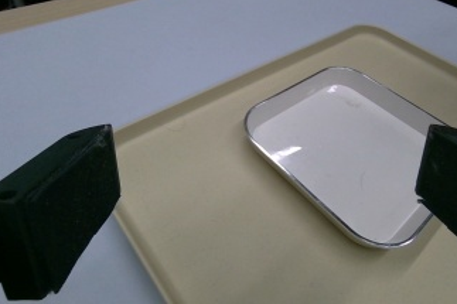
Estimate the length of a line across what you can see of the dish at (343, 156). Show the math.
True size ≈ 15.8 cm
Edge pixels: (294, 84), (427, 209)
Size in pixels = √((427 - 294)² + (209 - 84)²) = 183 px
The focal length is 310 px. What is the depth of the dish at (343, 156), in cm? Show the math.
Depth = focal length · true size / size in pixels = 310 · 15.8 / 183 = 26.8 cm
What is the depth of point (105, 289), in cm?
17.6
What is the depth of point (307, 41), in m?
0.384
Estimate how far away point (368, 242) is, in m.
0.201
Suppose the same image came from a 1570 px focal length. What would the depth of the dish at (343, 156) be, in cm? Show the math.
Depth = focal length · true size / size in pixels = 1570 · 15.8 / 183 = 135.6 cm
